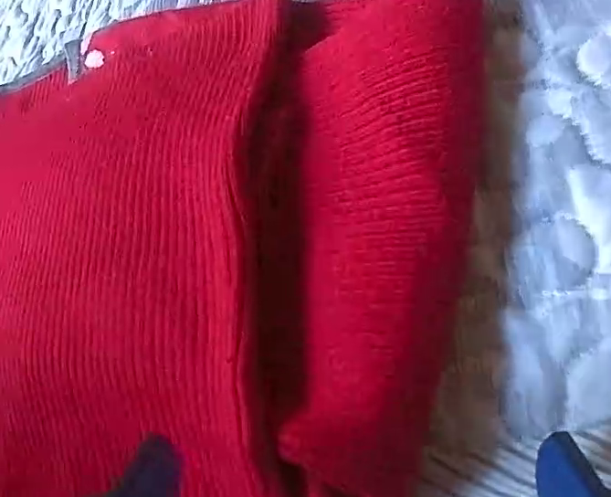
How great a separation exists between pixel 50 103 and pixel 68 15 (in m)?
0.087

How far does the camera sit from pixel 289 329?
148 millimetres

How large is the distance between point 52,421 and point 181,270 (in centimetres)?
7.5

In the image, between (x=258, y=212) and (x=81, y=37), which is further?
(x=81, y=37)

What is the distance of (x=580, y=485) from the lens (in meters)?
0.084

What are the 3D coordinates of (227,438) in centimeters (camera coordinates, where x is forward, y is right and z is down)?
(14.2, -2.1, 5.0)

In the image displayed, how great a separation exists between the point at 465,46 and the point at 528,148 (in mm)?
34

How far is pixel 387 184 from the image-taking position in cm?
14.4

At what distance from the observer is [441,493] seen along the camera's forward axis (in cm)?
13.3

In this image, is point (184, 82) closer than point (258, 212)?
No

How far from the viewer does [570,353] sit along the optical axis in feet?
0.418

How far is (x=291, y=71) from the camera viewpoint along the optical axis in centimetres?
18.2

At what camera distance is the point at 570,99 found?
14.4cm

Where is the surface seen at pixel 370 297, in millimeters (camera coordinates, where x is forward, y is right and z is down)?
(137, 16, 12)

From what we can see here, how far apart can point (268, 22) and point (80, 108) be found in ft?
0.321

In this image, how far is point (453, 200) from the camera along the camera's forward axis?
0.138m

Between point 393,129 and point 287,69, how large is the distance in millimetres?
55

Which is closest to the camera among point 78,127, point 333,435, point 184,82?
point 333,435

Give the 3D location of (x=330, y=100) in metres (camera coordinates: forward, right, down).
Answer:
(0.166, 0.007, -0.045)

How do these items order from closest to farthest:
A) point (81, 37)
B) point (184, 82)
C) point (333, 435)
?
point (333, 435) < point (184, 82) < point (81, 37)

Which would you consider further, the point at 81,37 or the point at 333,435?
the point at 81,37

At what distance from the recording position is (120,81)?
0.738ft
